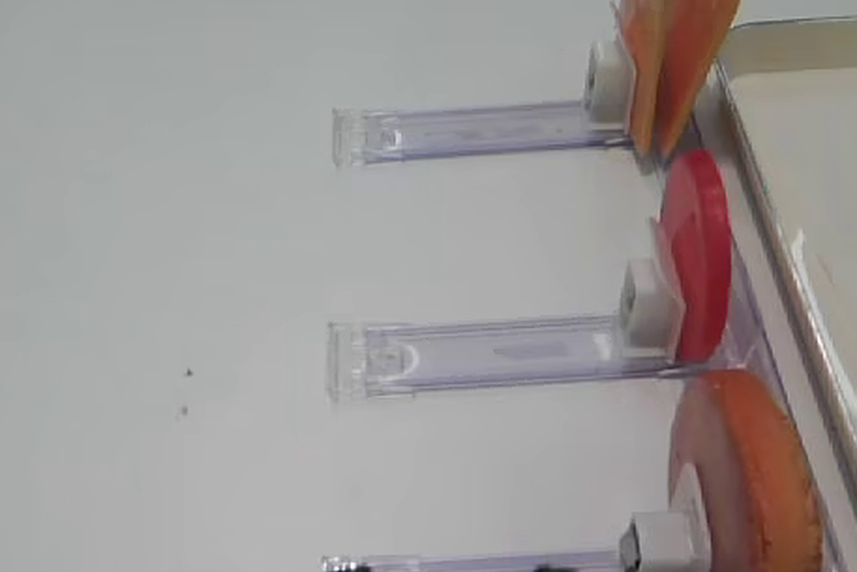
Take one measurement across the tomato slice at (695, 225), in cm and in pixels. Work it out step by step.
Actual span ≈ 7.7 cm
Endpoints: (686, 154), (712, 353)
Span in the image = √((712 - 686)² + (353 - 154)²) = 201 px
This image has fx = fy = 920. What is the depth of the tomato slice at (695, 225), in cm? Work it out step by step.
Distance from the camera = focal length × actual span / span in the image = 920 × 7.7 / 201 = 35.2 cm
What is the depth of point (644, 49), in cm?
40.4
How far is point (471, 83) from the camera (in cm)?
48.5
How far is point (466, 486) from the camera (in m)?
0.352
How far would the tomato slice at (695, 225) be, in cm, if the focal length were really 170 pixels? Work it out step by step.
Distance from the camera = focal length × actual span / span in the image = 170 × 7.7 / 201 = 6.5 cm
